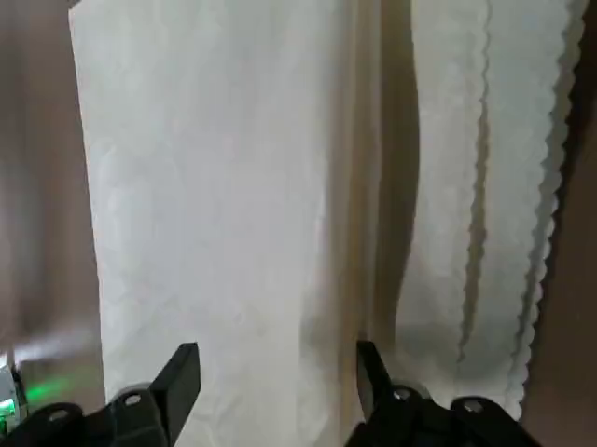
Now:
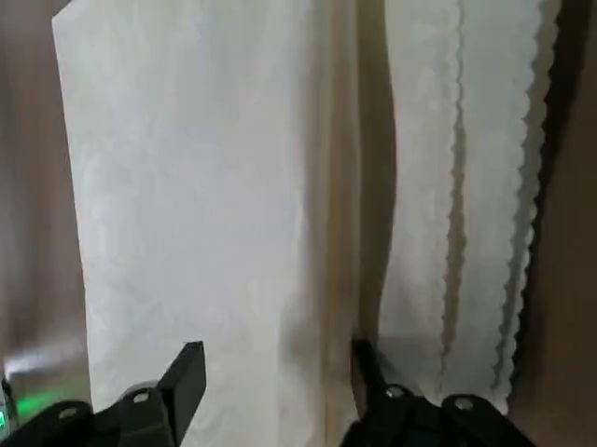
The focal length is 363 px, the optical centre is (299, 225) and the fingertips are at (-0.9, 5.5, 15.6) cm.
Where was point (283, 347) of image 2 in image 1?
[303, 337]
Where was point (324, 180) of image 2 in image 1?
[346, 172]
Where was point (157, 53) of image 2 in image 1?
[175, 49]
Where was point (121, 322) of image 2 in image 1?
[134, 314]
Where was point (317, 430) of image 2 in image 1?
[332, 420]
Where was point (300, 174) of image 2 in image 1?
[322, 168]
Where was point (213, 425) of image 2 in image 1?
[229, 410]
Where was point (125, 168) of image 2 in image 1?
[140, 160]
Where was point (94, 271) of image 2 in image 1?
[109, 263]
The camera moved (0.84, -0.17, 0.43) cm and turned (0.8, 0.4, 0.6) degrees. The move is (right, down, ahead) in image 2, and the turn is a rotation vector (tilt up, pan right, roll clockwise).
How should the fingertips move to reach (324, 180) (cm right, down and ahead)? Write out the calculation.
In image 1: (346, 172)
Lens distortion: small
Corrected for the turn = (346, 172) rotated by (-0.8, -0.4, -0.6) degrees = (343, 177)
Parallax in x = 343 - 324 = 19 px
Pixels from centre = 343 - 299 = 44 px
Depth = (focal length * move right - pixels from centre * move ahead) / parallax = (363 * 0.84 - 44 * 0.43) / 19 = (304.92 - 18.92) / 19 = 286 / 19 = 15.1 cm
Right of the camera = (x - centre x) * depth / focal length = (324 - 299) * 15.1 / 363 = 1.0 cm
Down from the camera = (y - centre y) * depth / focal length = (180 - 225) * 15.1 / 363 = -1.9 cm
From the fingertips = (right, down, depth) - fingertips = (1.0, -1.9, 15.1) - (-0.9, 5.5, 15.6) = (1.9, -7.4, -0.5) cm
Between the fingers? no
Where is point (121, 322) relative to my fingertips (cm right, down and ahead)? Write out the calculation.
In image 1: (134, 314)
Lens distortion: small, but the shift is too small to rely on once the turn is undone
Depth ~ 31.2 cm
Right of the camera ~ -15.5 cm
Down from the camera ~ 8.5 cm
From the fingertips = (right, down, depth) - fingertips = (-15.5, 8.5, 31.2) - (-0.9, 5.5, 15.6) = (-14.6, 3.0, 15.6) cm
Between the fingers? no
